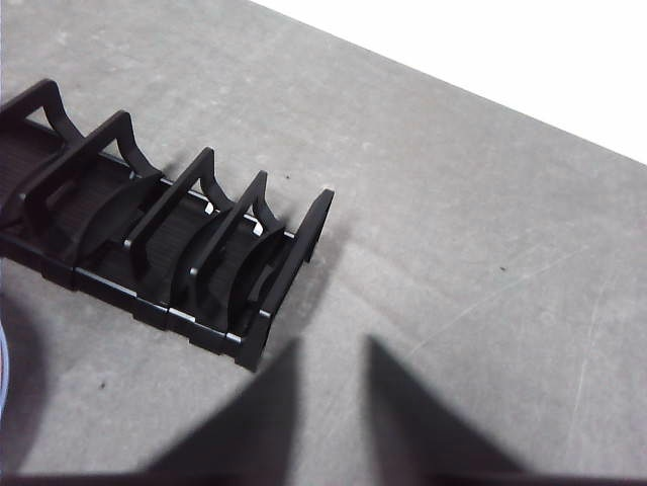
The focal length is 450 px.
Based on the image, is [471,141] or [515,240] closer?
[515,240]

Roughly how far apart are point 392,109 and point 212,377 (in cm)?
38.9

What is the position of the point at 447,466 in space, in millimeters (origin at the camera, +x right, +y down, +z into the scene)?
(17, 33, 67)

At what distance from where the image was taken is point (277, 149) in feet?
1.535

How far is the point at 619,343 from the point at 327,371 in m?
0.277

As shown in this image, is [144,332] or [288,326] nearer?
[144,332]

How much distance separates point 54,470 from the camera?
25.7 cm

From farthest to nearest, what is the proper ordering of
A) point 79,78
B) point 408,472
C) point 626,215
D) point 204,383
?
point 626,215
point 79,78
point 204,383
point 408,472

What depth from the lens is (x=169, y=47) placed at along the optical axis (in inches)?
20.83

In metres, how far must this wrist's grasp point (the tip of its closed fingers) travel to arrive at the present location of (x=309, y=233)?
0.189

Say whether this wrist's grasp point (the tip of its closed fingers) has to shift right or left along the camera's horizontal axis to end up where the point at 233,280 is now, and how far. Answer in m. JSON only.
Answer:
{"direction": "left", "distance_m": 0.072}

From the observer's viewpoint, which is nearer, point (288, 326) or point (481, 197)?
point (288, 326)

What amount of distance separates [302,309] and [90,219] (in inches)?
6.52

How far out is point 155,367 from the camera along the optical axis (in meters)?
0.307

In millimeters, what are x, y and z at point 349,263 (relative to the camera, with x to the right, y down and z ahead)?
(16, 19, 400)

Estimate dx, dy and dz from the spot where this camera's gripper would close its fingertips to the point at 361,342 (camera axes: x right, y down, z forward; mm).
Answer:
(22, 49, 232)

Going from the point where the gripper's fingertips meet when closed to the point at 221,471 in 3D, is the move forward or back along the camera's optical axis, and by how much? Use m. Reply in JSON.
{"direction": "back", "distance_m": 0.056}

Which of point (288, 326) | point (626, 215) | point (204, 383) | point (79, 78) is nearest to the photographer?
point (204, 383)

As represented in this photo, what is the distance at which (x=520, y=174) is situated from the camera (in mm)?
542

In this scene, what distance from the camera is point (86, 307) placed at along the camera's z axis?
32.0cm

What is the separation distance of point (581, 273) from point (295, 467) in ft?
1.124

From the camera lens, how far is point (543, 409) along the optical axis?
35.7 centimetres

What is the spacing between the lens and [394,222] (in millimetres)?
444

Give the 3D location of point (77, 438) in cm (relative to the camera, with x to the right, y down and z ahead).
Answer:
(-15.0, 11.7, 27.0)

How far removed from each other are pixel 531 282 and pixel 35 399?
0.408 metres

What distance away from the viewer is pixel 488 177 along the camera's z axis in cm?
52.4

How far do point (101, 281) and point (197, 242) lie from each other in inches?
2.72
